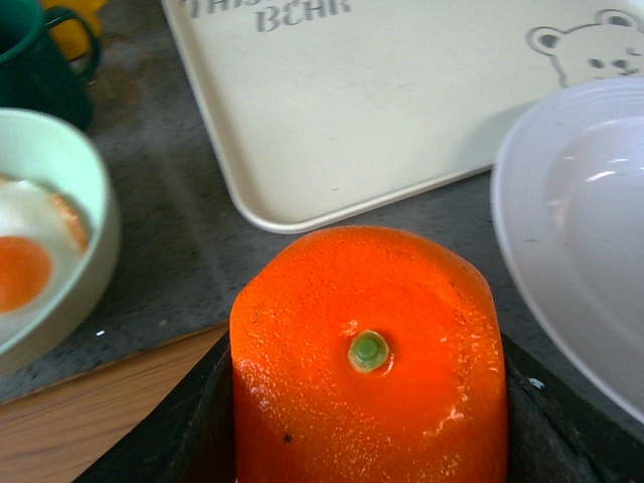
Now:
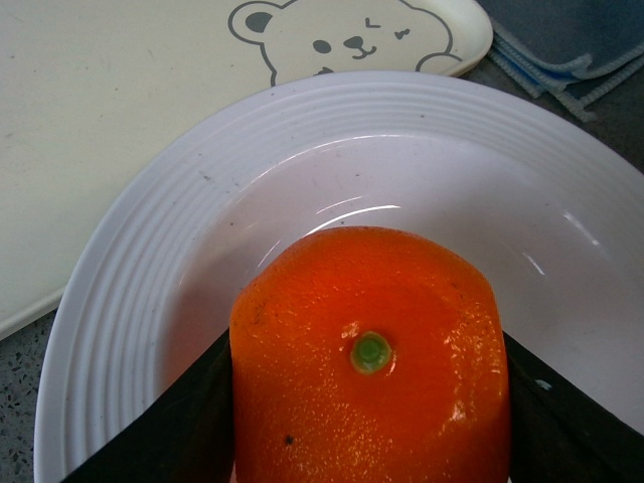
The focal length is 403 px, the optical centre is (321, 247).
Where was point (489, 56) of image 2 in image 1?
out of view
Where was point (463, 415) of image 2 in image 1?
moved
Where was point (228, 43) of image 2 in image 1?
[528, 52]
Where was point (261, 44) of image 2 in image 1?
[551, 56]
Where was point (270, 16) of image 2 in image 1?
[556, 38]
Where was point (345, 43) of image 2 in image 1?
[612, 64]
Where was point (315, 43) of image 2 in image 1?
[590, 61]
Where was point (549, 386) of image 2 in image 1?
on the gripper
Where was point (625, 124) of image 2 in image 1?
out of view
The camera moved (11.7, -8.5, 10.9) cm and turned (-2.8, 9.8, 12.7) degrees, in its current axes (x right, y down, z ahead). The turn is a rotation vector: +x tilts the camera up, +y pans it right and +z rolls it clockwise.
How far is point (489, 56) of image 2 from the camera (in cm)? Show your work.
Same point in image 1: out of view, so can't triangulate
Estimated depth ≈ 22.5 cm
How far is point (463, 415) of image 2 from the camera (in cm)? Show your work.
Same point in image 1: it moved, so can't triangulate
Estimated depth ≈ 7.3 cm
